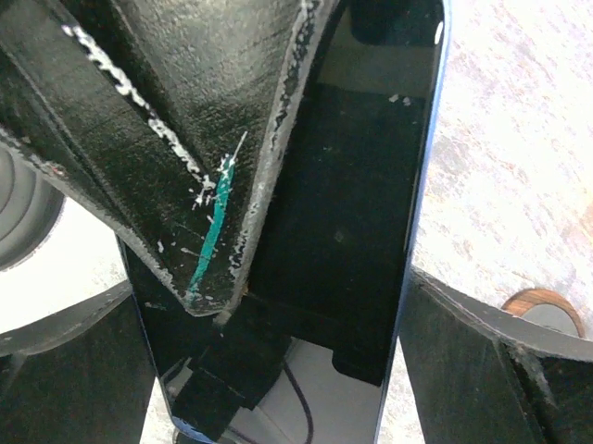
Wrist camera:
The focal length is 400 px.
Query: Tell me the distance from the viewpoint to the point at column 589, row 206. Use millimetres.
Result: 366 millimetres
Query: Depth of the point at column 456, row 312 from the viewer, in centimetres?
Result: 10 centimetres
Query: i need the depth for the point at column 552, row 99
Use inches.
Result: 14 inches
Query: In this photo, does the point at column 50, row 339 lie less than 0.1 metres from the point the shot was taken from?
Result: yep
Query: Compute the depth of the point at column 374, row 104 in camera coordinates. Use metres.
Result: 0.08 metres
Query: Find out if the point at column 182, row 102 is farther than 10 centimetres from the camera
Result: nope
